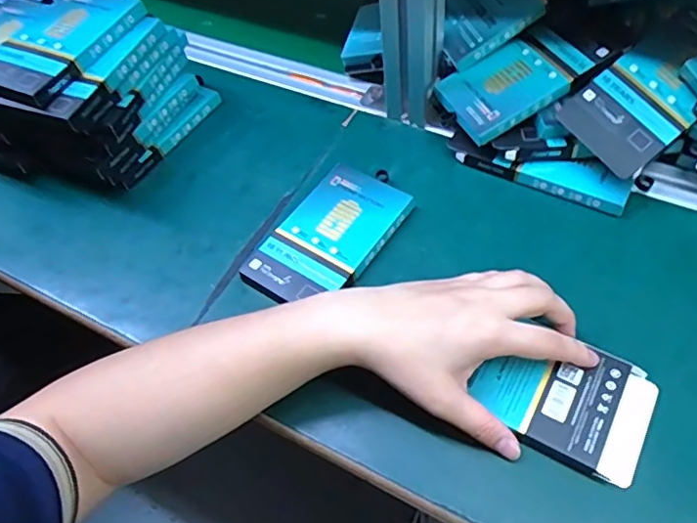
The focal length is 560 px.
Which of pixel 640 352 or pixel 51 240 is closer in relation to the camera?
pixel 640 352

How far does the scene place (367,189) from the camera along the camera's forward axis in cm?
47.0

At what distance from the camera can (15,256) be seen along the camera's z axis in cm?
49.0

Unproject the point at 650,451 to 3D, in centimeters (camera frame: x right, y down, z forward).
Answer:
(18.9, 11.8, 33.9)

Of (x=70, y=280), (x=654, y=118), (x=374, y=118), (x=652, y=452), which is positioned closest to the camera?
(x=652, y=452)

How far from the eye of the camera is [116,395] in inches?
13.91

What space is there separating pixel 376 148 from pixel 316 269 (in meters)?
0.149

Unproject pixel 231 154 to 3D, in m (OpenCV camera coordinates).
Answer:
(-0.109, -0.100, 0.525)

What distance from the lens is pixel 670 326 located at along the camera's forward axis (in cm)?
38.6

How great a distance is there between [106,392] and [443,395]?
0.212 m

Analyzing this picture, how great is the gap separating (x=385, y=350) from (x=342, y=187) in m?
0.183

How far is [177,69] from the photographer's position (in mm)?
532

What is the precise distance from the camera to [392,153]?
0.502 metres

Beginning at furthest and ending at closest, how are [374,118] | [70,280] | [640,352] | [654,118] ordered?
[374,118], [70,280], [654,118], [640,352]

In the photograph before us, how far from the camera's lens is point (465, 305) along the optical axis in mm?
344

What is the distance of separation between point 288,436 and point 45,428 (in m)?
0.148

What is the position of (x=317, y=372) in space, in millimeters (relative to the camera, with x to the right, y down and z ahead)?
(-19, 70, 351)

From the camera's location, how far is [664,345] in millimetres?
378

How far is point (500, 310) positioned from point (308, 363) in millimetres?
124

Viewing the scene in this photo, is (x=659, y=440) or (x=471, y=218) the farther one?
(x=471, y=218)

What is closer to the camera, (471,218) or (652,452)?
(652,452)

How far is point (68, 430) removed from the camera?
13.71 inches

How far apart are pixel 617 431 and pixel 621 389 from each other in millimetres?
28
